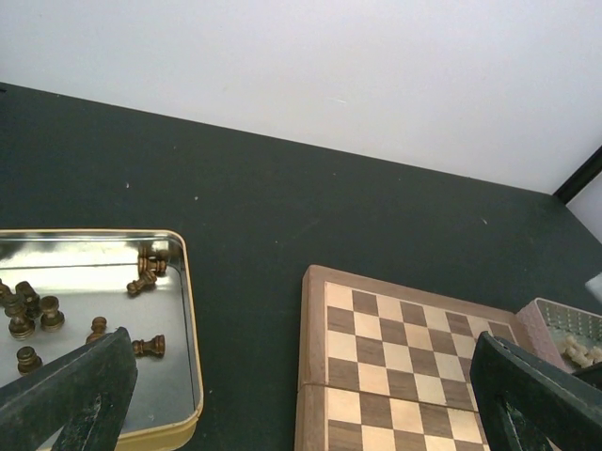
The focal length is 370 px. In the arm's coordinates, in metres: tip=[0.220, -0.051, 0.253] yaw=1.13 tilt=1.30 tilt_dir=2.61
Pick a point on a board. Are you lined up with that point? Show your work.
Board: at (388, 348)
Spot straight below the gripper: below the image
Error right in the image ≈ 0.161 m
Error up in the image ≈ 0.154 m
Image right, in the arm's axes = (cos(yaw), sin(yaw)) = (cos(1.13), sin(1.13)) = (0.427, 0.904)
Image up, in the arm's axes = (-sin(yaw), cos(yaw)) = (-0.904, 0.427)
Move = error right · image right + error up · image up = 0.161 · (0.427, 0.904) + 0.154 · (-0.904, 0.427) = (-0.070, 0.211) m
New position = tip + move = (0.220, -0.051) + (-0.070, 0.211) = (0.150, 0.160) m
Length of the move = √((-0.070)² + 0.211²) = 0.222 m
Lined up (within 0.02 m)? 0.222 ≥ 0.02, so no
